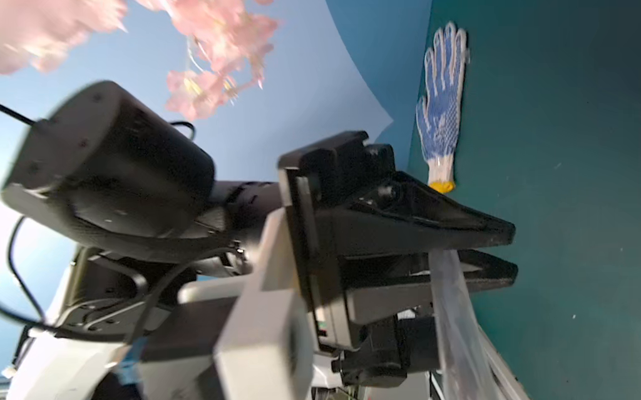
**Question:** Does the camera see the point at (x=367, y=74) from a shorter distance than the point at (x=616, y=250)?
a) No
b) Yes
**Answer:** a) No

**Question:** How much more distant from the viewpoint is the point at (x=408, y=72) than the point at (x=493, y=347)?
a) 28.2 centimetres
b) 106.2 centimetres
c) 54.8 centimetres
**Answer:** a) 28.2 centimetres

**Question:** Is the point at (x=462, y=114) more remote from the camera than the point at (x=496, y=48)?
a) Yes
b) No
**Answer:** a) Yes

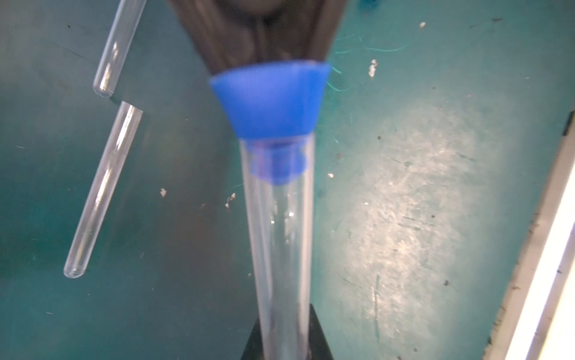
**Question:** Does the camera see the point at (x=84, y=46) from a shorter distance than the point at (x=386, y=18)?
a) No
b) Yes
**Answer:** a) No

**Question:** Is the point at (x=102, y=341) more remote from the camera than the point at (x=355, y=226)?
a) No
b) Yes
**Answer:** b) Yes

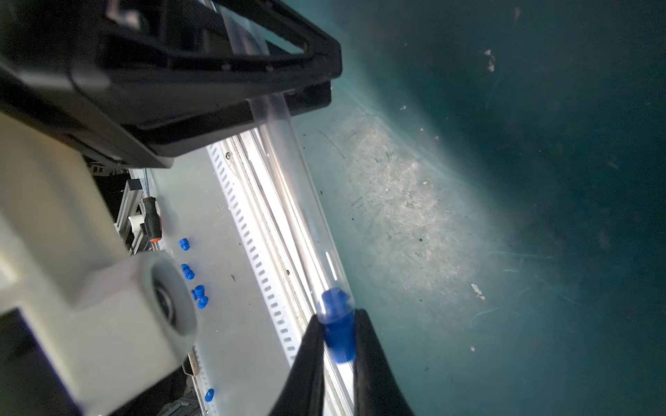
**Question:** Does the camera see the point at (x=566, y=100) from a shorter distance than the point at (x=382, y=102)?
a) No
b) Yes
**Answer:** b) Yes

**Question:** Is the point at (x=341, y=314) more remote from the camera than the point at (x=469, y=151)?
a) No
b) Yes
**Answer:** a) No

